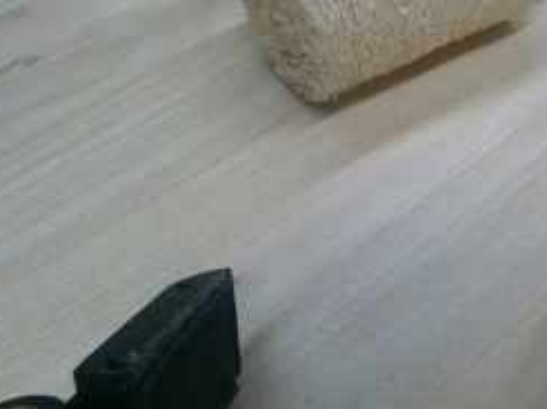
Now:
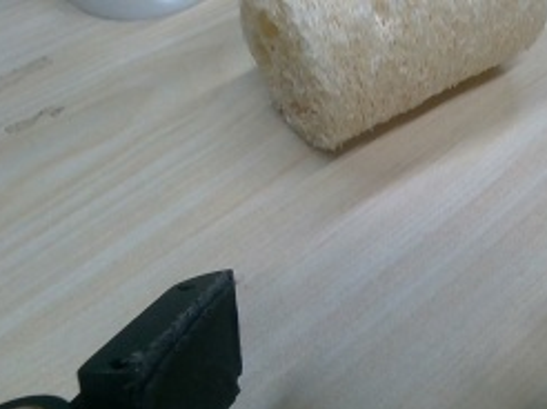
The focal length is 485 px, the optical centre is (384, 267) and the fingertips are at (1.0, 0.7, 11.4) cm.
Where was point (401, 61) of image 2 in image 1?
[402, 1]
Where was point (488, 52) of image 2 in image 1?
[497, 1]
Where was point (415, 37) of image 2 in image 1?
out of view
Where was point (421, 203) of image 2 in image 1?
[421, 161]
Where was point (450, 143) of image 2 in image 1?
[455, 101]
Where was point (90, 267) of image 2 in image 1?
[55, 221]
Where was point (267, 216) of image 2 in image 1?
[253, 172]
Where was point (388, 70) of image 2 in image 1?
[386, 8]
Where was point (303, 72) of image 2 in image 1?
[292, 5]
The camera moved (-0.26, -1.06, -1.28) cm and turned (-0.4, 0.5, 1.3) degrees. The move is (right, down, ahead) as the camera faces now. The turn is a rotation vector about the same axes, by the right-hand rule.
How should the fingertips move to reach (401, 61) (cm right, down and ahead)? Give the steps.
In image 1: (402, 1)
Lens distortion: small
Without the rotation = (402, 1) rotated by (0.4, -0.5, -1.3) degrees = (392, -4)
Disparity in y = -4 - 61 = -65 px
Pixels from centre = -4 - 267 = -271 px
Depth = (focal length * move down - pixels from centre * move ahead) / disparity = (485 * (-1.06) - (-271) * (-1.28)) / (-65) = (-514.1 - 346.88) / (-65) = -860.98 / (-65) = 13.2 cm
Right of the camera = (x - centre x) * depth / focal length = (401 - 384) * 13.2 / 485 = 0.5 cm
Down from the camera = (y - centre y) * depth / focal length = (61 - 267) * 13.2 / 485 = -5.6 cm
From the fingertips = (right, down, depth) - fingertips = (0.5, -5.6, 13.2) - (1.0, 0.7, 11.4) = (-0.5, -6.3, 1.8) cm
Between the fingers? no
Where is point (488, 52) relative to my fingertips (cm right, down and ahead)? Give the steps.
In image 1: (497, 1)
Lens distortion: small
Without the rotation = (497, 1) rotated by (0.4, -0.5, -1.3) degrees = (487, -5)
Disparity in y = -5 - 52 = -57 px
Pixels from centre = -5 - 267 = -272 px
Depth = (focal length * move down - pixels from centre * move ahead) / disparity = (485 * (-1.06) - (-272) * (-1.28)) / (-57) = (-514.1 - 348.16) / (-57) = -862.26 / (-57) = 15.1 cm
Right of the camera = (x - centre x) * depth / focal length = (488 - 384) * 15.1 / 485 = 3.2 cm
Down from the camera = (y - centre y) * depth / focal length = (52 - 267) * 15.1 / 485 = -6.7 cm
From the fingertips = (right, down, depth) - fingertips = (3.2, -6.7, 15.1) - (1.0, 0.7, 11.4) = (2.2, -7.4, 3.7) cm
Between the fingers? no
